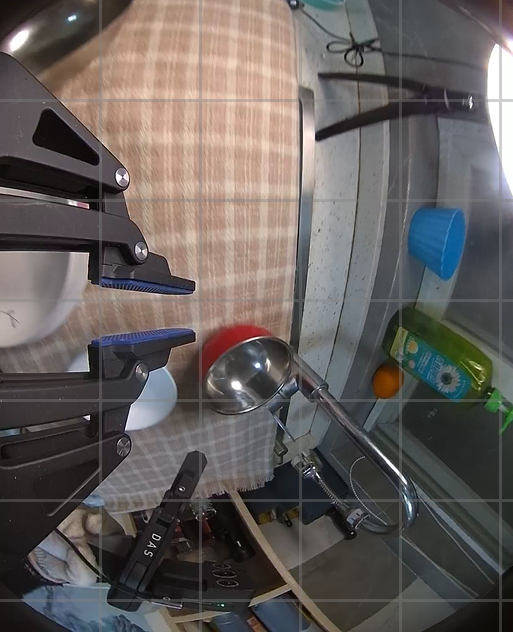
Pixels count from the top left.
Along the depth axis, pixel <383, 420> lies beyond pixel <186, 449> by 193 mm.
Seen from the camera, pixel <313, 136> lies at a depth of 247 mm.
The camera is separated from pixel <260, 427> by 427 mm.
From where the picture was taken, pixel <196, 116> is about 163 mm away.
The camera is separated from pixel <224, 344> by 236 mm.
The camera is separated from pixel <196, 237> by 220 mm.
